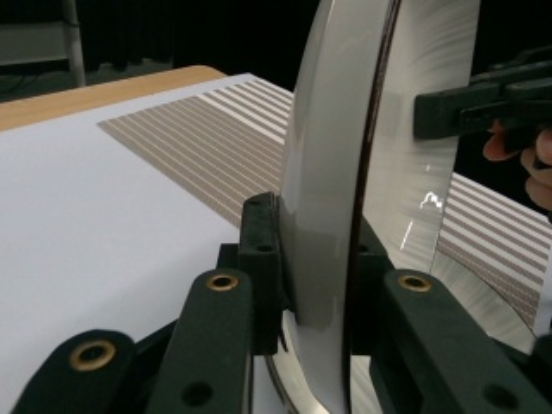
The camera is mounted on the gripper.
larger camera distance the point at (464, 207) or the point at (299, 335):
point at (464, 207)
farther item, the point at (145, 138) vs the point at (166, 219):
point at (145, 138)
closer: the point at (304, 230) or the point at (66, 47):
point at (304, 230)
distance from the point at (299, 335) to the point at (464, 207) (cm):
41.0
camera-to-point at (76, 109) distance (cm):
44.7
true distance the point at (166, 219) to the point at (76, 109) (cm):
23.9
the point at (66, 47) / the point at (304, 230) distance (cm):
184.6
